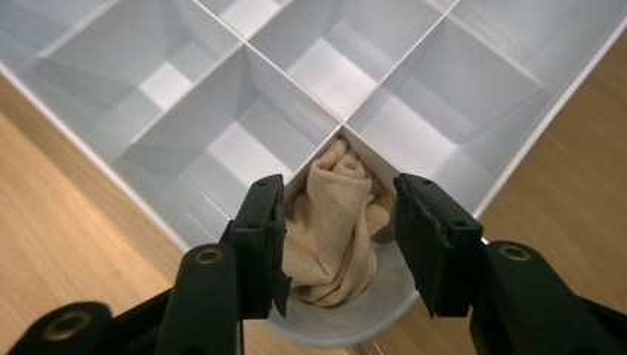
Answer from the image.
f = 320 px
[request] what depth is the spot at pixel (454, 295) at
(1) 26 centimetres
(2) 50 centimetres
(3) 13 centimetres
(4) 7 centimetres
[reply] 4
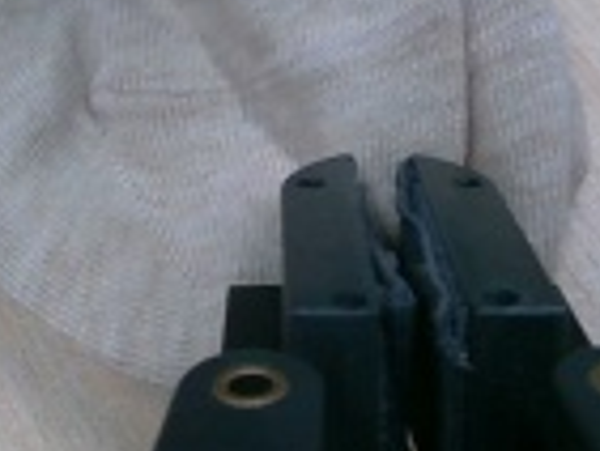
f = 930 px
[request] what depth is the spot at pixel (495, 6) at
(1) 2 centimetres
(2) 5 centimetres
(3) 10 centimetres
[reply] 3
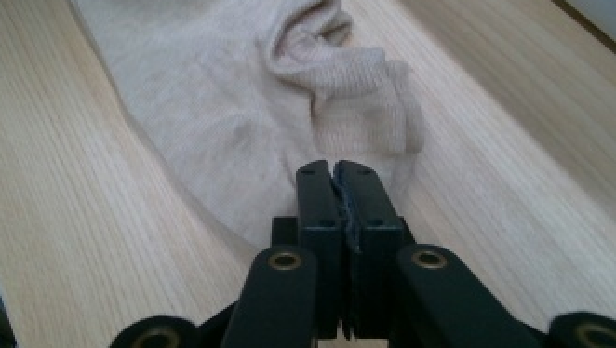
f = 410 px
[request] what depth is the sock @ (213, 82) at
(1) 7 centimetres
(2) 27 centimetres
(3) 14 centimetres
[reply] 3
